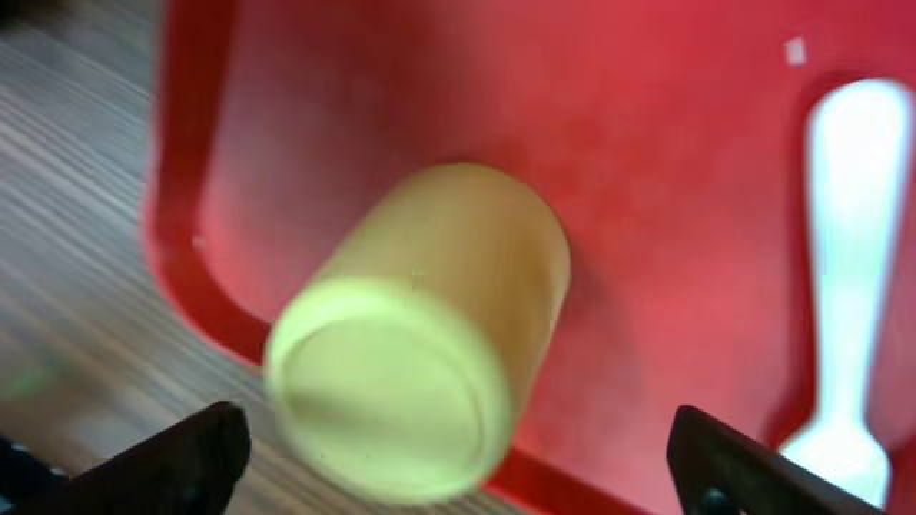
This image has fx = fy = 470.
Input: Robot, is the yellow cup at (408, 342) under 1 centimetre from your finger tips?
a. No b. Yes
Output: a
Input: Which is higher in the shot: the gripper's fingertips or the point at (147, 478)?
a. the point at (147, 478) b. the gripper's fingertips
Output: b
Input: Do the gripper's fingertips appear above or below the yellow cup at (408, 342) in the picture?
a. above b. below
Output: b
